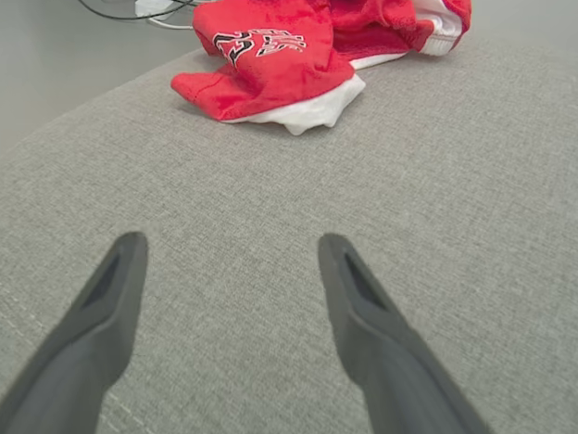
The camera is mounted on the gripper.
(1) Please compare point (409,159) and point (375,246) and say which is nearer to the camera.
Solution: Point (375,246) is nearer.
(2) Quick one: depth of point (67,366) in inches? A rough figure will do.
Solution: Looks like 3 inches.
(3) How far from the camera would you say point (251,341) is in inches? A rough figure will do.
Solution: I'd say 7 inches.
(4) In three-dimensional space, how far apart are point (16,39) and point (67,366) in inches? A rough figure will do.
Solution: roughly 50 inches
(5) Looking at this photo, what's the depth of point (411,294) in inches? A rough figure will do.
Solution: 7 inches.
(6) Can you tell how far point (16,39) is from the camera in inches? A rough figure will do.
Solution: 42 inches or so.
